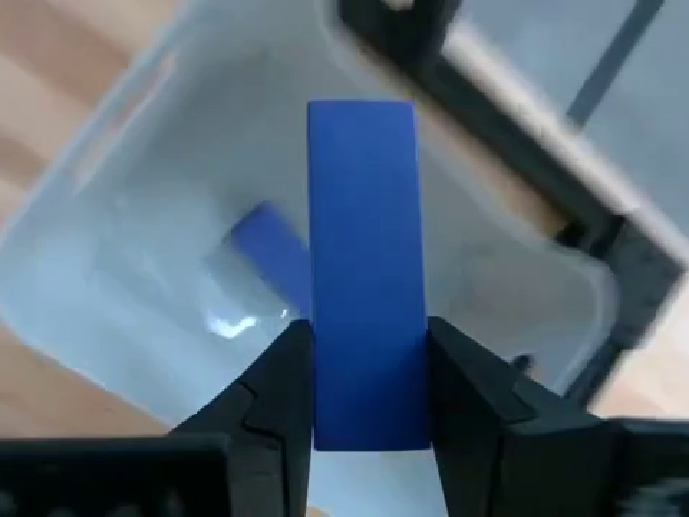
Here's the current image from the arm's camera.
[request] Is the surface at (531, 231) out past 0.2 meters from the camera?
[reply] Yes
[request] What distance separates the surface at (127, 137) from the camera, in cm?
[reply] 20.5 centimeters
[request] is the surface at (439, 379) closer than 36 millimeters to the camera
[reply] No
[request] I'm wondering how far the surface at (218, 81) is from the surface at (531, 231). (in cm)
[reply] 19.1 centimeters
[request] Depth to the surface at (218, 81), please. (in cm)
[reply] 21.2 centimeters
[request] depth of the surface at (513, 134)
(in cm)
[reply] 24.1 centimeters
